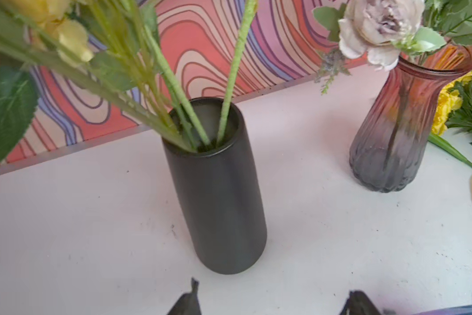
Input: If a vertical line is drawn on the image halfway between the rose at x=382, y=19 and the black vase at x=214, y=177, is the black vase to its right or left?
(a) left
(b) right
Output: (a)
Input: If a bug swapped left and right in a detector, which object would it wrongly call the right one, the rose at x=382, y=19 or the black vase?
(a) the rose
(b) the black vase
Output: (b)
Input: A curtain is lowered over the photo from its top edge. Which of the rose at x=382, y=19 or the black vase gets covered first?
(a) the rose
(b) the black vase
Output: (a)
